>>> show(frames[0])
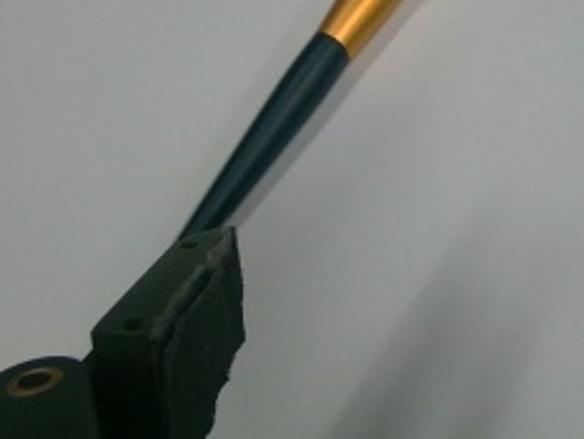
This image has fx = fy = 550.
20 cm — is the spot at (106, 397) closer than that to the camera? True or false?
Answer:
True
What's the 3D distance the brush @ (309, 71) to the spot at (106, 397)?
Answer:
15.4 cm
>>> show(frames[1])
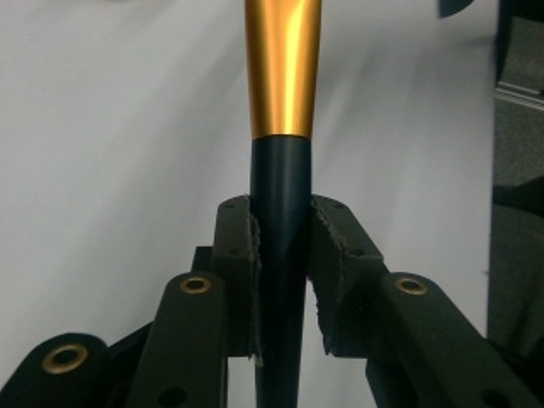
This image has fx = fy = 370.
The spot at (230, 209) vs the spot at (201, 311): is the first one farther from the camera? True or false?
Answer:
True
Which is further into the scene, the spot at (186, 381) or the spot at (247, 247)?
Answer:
The spot at (247, 247)
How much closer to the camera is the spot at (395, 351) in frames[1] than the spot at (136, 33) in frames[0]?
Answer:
17.7 cm
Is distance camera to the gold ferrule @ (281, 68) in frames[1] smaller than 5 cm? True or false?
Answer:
False
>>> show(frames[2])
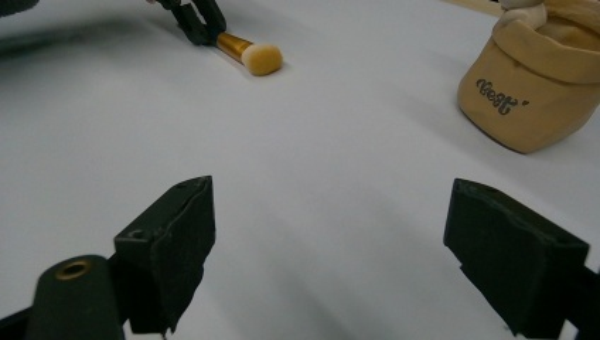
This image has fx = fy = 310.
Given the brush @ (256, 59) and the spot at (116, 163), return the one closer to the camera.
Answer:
The spot at (116, 163)
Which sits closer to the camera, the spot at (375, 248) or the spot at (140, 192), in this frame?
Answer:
The spot at (375, 248)
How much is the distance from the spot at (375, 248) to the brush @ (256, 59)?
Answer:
19.8 cm
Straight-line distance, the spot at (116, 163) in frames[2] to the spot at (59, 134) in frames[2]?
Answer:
7.2 cm
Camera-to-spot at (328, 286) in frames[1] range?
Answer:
7.9 cm
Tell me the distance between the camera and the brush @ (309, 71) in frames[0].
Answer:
20.2 cm
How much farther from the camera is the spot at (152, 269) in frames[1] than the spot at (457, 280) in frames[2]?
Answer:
4.1 cm
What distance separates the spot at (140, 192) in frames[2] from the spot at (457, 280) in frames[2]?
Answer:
20.1 cm
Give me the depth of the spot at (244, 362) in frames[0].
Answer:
17.5 cm
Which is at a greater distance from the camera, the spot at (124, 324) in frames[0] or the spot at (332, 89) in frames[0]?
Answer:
The spot at (332, 89) in frames[0]
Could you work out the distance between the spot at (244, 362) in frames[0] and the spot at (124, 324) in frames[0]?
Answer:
10.7 cm
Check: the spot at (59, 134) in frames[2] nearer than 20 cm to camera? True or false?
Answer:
False
